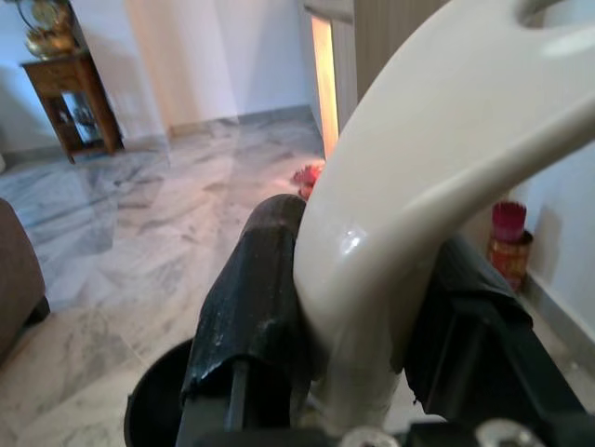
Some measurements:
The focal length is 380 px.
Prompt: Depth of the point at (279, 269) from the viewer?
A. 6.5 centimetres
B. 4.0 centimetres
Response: A

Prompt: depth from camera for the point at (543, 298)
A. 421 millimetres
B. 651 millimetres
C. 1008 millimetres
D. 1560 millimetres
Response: C

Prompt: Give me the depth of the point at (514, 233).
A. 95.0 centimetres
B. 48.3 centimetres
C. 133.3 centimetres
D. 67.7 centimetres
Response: A

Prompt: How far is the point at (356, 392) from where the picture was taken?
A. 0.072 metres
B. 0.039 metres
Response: A

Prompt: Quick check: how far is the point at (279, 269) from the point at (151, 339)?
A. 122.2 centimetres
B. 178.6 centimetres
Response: A

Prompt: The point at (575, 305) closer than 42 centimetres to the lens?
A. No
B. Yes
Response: A

